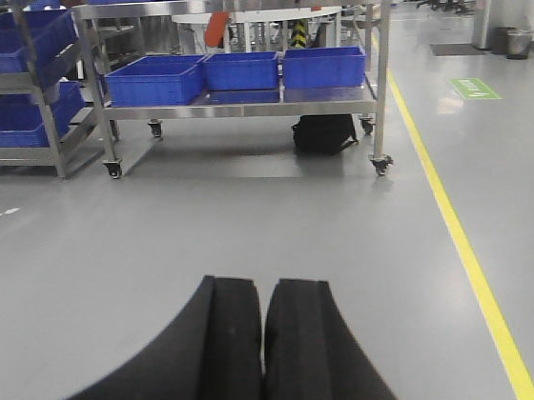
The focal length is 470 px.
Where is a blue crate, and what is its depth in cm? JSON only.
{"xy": [318, 67], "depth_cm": 253.7}
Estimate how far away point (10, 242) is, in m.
1.99
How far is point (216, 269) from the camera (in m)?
1.74
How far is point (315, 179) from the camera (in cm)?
239.2
